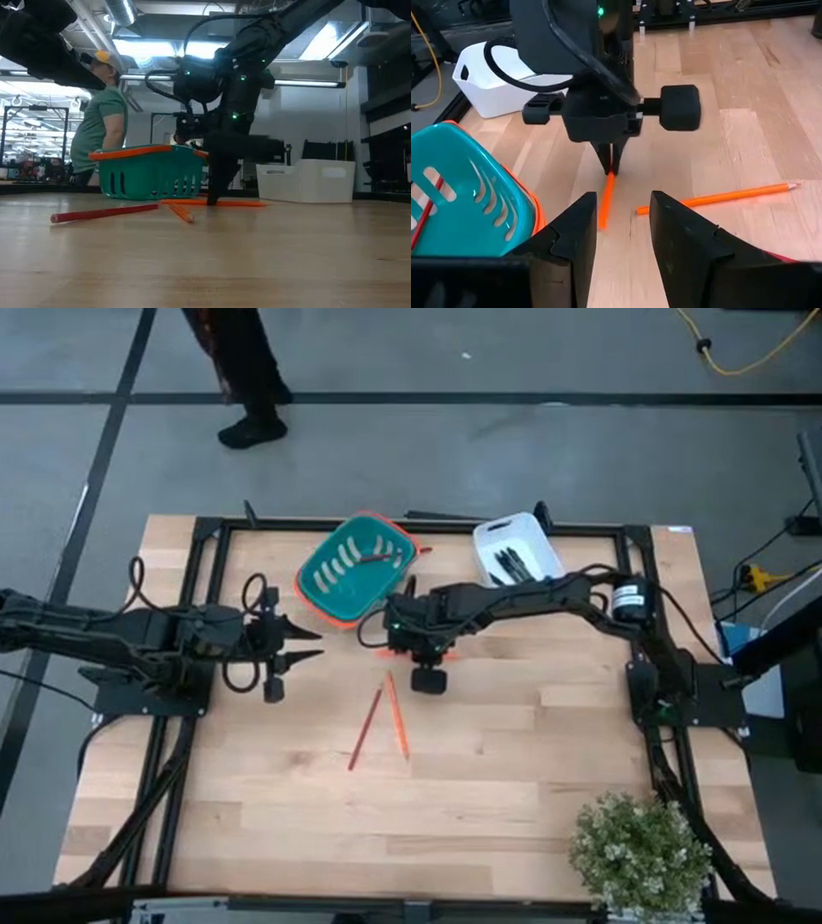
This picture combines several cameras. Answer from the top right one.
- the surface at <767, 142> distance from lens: 356 mm.
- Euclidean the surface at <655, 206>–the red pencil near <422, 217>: 335 mm.
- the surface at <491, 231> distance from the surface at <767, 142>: 348 mm.
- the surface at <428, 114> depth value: 2082 mm.
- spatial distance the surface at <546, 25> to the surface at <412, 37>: 3585 mm.
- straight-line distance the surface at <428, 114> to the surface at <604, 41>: 2419 mm.
